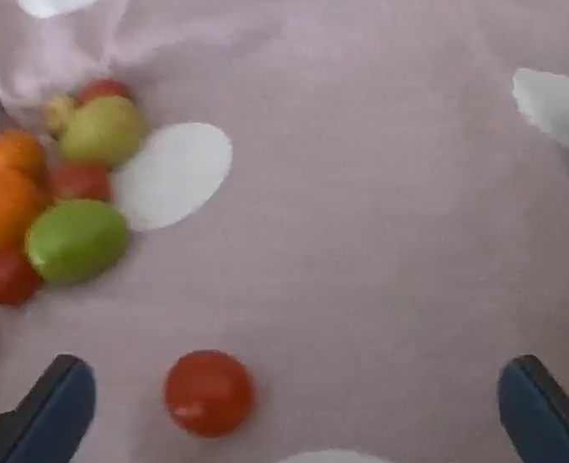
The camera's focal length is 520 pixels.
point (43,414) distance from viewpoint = 84 millimeters.
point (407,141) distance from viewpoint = 205 millimeters.
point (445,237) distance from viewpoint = 175 millimeters.
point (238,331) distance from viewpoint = 176 millimeters.
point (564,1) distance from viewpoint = 256 millimeters.
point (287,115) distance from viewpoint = 242 millimeters.
